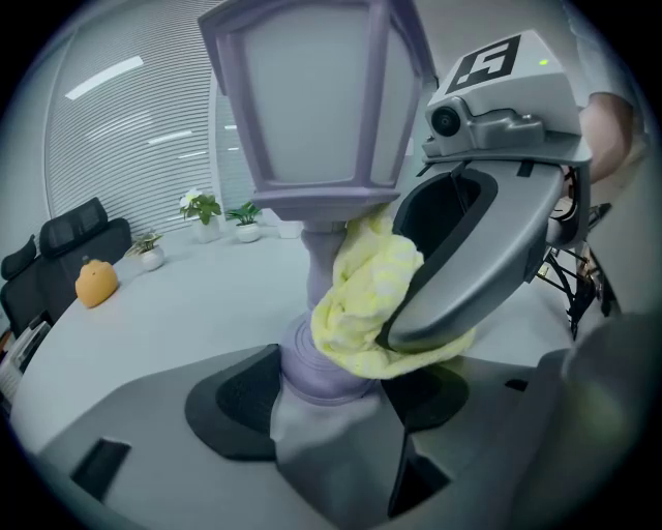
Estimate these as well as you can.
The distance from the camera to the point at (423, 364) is 0.054 meters.
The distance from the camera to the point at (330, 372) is 0.078 meters.
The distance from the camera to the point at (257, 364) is 0.063 meters.
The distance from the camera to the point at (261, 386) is 0.062 meters.
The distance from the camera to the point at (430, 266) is 0.046 meters.
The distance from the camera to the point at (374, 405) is 0.075 meters.
